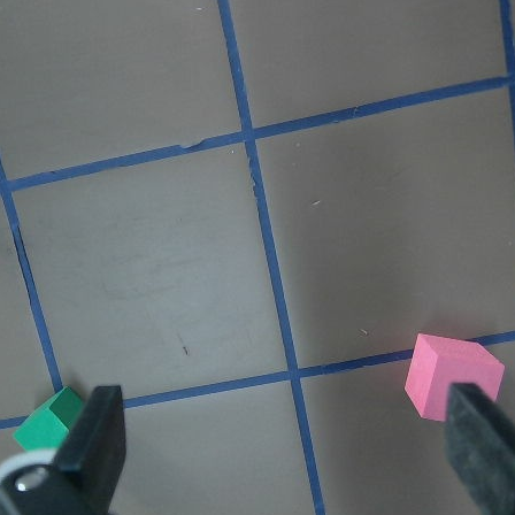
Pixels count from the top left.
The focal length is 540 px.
fingertip plane to the pink cube at (442, 362): 29 centimetres
left or right the pink cube at (442, 362): right
